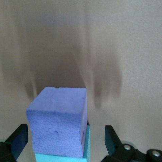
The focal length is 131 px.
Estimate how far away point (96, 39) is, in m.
0.15
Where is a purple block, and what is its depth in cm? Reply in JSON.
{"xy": [58, 118], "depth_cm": 12.4}
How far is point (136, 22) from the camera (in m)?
0.14
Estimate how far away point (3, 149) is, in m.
0.10
